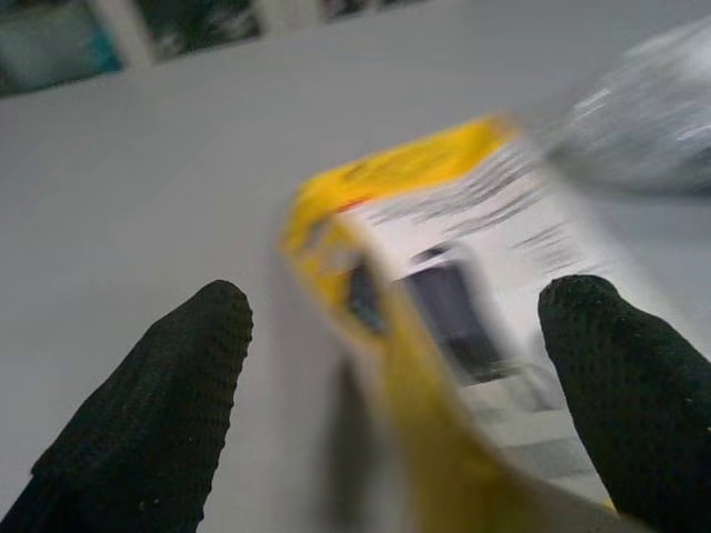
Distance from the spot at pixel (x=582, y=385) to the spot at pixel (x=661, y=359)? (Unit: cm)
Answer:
2.0 centimetres
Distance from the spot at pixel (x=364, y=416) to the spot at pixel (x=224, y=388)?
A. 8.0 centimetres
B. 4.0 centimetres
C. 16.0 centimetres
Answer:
A
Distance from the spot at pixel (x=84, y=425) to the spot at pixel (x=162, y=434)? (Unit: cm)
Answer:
1.0 centimetres
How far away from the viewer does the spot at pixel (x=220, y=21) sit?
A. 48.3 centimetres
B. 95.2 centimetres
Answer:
B
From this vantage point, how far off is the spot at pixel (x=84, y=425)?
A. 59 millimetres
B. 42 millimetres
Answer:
A
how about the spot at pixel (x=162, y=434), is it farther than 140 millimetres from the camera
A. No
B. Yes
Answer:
A
